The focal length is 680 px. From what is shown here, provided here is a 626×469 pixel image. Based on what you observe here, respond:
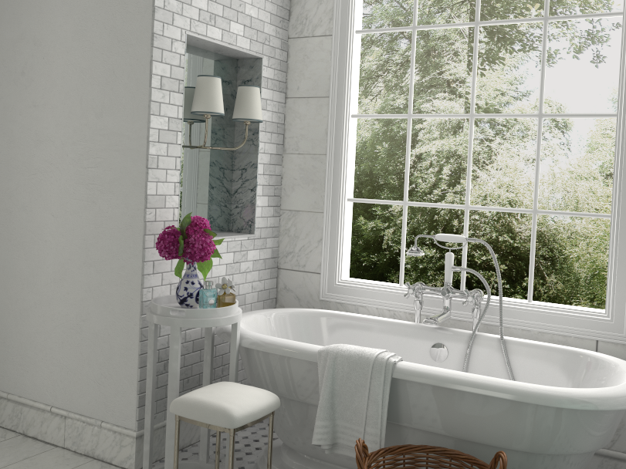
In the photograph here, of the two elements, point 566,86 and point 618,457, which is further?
point 566,86

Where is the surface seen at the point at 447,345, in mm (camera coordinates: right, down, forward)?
(711, 584, 3625)

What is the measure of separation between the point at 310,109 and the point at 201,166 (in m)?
0.80

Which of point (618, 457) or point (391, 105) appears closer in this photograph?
point (618, 457)

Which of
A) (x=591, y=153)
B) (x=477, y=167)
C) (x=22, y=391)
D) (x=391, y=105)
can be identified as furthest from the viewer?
(x=391, y=105)

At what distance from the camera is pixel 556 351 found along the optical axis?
11.0 ft

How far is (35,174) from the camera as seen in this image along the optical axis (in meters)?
3.85

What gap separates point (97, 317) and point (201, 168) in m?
1.03

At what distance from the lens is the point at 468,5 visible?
29.2 feet

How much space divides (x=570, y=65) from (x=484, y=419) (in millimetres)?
6681

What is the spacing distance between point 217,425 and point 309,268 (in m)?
1.74

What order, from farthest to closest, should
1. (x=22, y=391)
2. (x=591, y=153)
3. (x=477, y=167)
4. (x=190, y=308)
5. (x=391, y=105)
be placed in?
(x=391, y=105)
(x=477, y=167)
(x=591, y=153)
(x=22, y=391)
(x=190, y=308)

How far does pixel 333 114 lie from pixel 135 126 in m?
1.31

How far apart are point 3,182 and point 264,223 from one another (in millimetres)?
1531

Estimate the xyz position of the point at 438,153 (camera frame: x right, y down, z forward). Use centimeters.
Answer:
(171, -110, 922)

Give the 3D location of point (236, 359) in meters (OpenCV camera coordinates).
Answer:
(-0.36, 0.59, 3.29)

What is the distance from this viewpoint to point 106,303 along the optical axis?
3607 mm

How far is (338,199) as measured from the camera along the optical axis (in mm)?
4249

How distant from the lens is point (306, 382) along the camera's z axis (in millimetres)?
3208

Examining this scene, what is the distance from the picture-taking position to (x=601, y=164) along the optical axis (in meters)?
8.17

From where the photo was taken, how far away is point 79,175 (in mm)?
3671

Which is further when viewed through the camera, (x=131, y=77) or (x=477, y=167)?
(x=477, y=167)

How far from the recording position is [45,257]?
3834 millimetres
